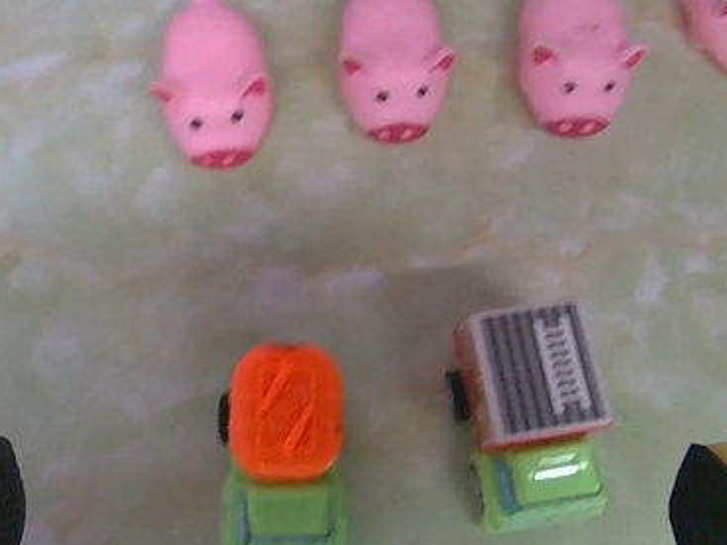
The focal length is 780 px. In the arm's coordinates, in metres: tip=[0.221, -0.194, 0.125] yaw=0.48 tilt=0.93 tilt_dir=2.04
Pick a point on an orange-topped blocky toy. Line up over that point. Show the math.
Orange-topped blocky toy: pixel (286, 413)
Where the gripper would land: (342, 482)
Gap right in the picture: about -0.012 m
Gap up in the picture: about 0.013 m
Picture right, in the arm's axes = (cos(yaw), sin(yaw)) = (cos(0.48), sin(0.48)) = (0.887, 0.462)
Picture up, in the arm's axes = (-sin(yaw), cos(yaw)) = (-0.462, 0.887)
Move = gap right * picture right + gap up * picture up = -0.012 * (0.887, 0.462) + 0.013 * (-0.462, 0.887) = (-0.017, 0.006) m
Goal = tip + move = (0.221, -0.194) + (-0.017, 0.006) = (0.204, -0.188) m
Length of the move = sqrt((-0.017)^2 + 0.006^2) = 0.018 m
Already lined up (within 0.02 m)? 0.018 < 0.02, so yes
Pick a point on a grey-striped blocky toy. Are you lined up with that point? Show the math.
Grey-striped blocky toy: pixel (529, 391)
Where the gripper would land: (342, 482)
Gap right in the picture: about 0.040 m
Gap up in the picture: about 0.019 m
Picture right, in the arm's axes = (cos(yaw), sin(yaw)) = (cos(0.48), sin(0.48)) = (0.887, 0.462)
Picture up, in the arm's axes = (-sin(yaw), cos(yaw)) = (-0.462, 0.887)
Move = gap right * picture right + gap up * picture up = 0.040 * (0.887, 0.462) + 0.019 * (-0.462, 0.887) = (0.027, 0.035) m
Goal = tip + move = (0.221, -0.194) + (0.027, 0.035) = (0.248, -0.159) m
Length of the move = sqrt(0.027^2 + 0.035^2) = 0.044 m
Lined up (within 0.02 m)? 0.044 >= 0.02, so no
